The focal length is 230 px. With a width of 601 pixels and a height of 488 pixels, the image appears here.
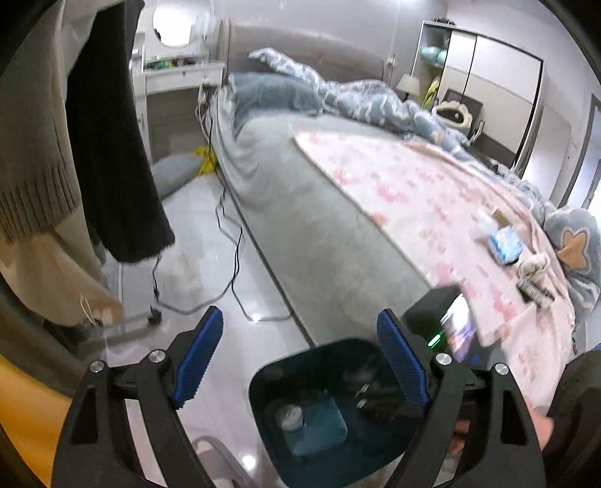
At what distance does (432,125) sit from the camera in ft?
2.26

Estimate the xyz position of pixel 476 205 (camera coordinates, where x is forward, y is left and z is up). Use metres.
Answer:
(0.445, -0.445, 0.108)

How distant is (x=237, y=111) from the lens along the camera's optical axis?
81.6 cm

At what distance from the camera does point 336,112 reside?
0.98 meters

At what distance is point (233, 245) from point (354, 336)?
0.62 meters

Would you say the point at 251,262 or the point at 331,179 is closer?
the point at 331,179

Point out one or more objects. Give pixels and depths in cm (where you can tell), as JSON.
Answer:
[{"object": "dark wrapper", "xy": [535, 291]}, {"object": "pink blanket", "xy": [432, 195], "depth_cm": 42.9}, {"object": "blue packet", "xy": [505, 244]}, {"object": "dark teal trash bin", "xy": [300, 369], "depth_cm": 36.7}, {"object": "pale wrapper", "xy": [530, 263]}]

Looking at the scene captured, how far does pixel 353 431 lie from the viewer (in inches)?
16.15

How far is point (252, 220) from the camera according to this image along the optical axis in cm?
76.4

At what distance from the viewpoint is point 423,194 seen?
421mm

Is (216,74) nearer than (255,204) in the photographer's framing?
No

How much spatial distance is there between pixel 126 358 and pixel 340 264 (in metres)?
0.63

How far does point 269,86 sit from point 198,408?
116.9 cm

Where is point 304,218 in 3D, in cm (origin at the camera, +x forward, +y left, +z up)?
(47.0, -1.2, 6.3)

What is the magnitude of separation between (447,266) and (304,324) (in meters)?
0.37

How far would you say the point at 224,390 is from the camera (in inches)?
19.03

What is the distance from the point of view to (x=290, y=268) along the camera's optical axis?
1.820 ft

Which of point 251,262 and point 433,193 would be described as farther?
point 251,262
